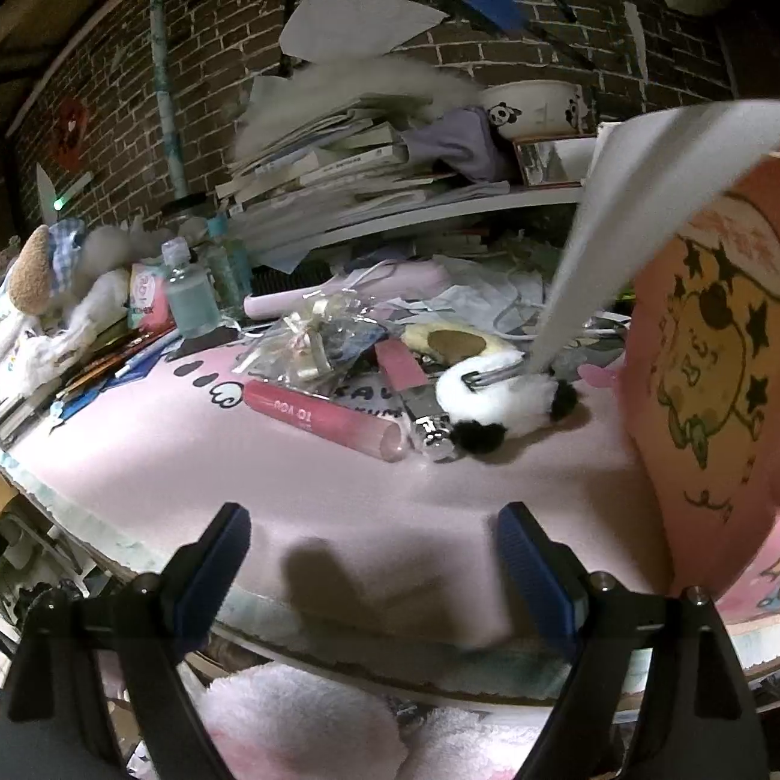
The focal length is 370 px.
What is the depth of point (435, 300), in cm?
29.9
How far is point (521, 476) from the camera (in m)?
0.140
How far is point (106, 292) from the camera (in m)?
0.328
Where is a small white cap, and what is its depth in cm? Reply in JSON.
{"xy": [173, 250], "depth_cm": 29.9}
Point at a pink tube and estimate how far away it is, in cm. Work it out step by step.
Location: (377, 437)
Edge pixels: (319, 436), (331, 402)
Span in pixels = √((331 - 319)² + (436 - 402)²) = 36 px
Actual span ≈ 1.7 cm
Depth = focal length × actual span / span in pixels = 370 × 1.7 / 36 = 17.5 cm
